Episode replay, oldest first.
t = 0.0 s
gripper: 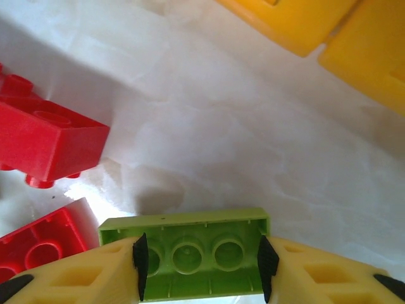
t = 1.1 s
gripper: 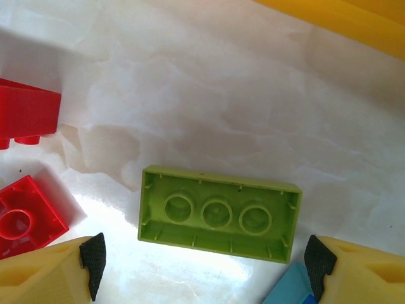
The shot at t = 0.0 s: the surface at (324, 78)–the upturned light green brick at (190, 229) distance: 0.080 m
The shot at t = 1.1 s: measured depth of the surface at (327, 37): 0.099 m
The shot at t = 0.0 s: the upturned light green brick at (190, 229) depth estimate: 0.101 m
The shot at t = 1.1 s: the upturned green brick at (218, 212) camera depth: 0.109 m
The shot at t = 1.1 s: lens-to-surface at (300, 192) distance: 0.101 m
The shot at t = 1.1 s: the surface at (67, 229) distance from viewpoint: 0.115 m
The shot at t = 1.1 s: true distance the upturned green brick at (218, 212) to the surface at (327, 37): 0.085 m
